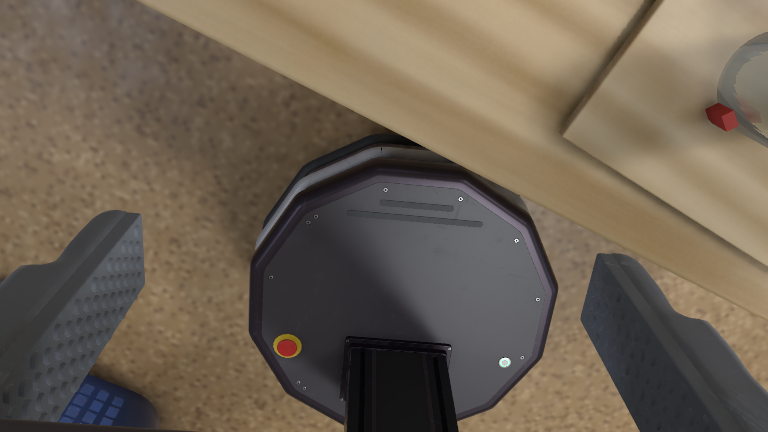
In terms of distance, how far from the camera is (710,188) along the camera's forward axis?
386 millimetres

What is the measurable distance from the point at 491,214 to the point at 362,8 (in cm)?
69.5

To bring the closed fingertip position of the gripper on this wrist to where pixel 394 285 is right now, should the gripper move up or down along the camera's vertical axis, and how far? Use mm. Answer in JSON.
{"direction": "down", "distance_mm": 100}

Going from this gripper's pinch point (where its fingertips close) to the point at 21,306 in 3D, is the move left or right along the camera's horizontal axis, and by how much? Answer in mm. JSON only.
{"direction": "left", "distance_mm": 60}

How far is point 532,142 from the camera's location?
38.2 cm

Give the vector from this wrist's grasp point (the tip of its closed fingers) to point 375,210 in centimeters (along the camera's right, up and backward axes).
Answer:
(-1.0, 2.1, -84.4)

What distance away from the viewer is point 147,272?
4.392 feet

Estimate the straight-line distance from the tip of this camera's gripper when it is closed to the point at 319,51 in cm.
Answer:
22.4

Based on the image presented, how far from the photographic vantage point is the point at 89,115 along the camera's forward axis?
3.955 feet

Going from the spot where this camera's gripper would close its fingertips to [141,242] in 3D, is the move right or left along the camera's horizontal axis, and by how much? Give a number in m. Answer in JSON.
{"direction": "left", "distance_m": 0.055}

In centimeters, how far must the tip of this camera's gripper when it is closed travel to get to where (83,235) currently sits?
6.6

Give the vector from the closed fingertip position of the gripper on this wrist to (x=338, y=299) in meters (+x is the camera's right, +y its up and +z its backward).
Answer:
(-0.071, -0.124, -0.906)

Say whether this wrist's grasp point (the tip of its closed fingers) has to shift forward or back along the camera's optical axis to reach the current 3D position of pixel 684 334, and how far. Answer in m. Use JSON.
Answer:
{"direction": "back", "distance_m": 0.035}

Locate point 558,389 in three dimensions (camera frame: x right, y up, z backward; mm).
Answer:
(394, -392, -1474)

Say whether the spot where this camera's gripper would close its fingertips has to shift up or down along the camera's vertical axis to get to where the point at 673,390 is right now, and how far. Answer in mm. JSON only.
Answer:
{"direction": "down", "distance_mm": 19}

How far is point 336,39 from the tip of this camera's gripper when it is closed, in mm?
224

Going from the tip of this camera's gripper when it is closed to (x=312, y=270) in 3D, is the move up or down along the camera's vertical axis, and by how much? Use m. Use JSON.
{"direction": "down", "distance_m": 0.074}

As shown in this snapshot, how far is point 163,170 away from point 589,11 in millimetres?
1045

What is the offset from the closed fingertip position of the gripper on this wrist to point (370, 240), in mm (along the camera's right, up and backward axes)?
(-18, -26, -865)

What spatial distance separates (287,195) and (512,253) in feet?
1.34
